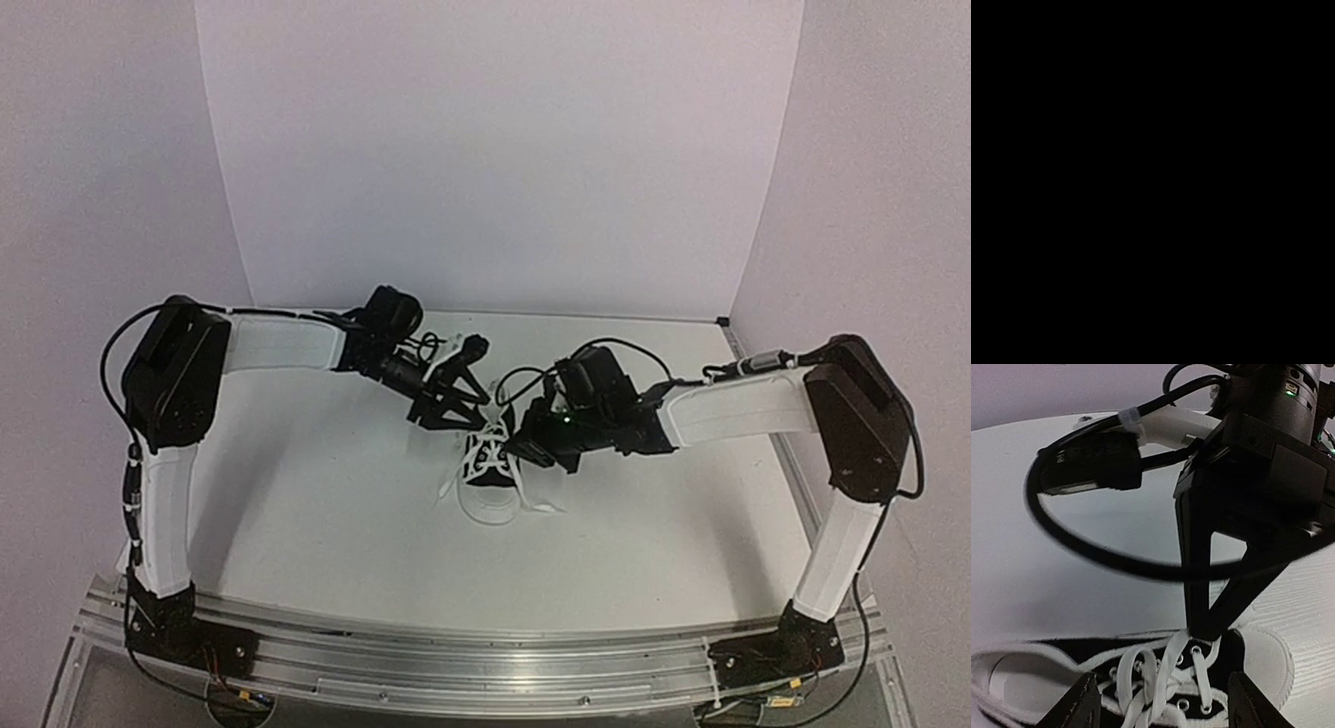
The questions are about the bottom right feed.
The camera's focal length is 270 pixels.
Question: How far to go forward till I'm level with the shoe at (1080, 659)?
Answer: Around 4.0 centimetres to go.

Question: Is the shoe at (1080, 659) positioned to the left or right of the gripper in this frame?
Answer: left

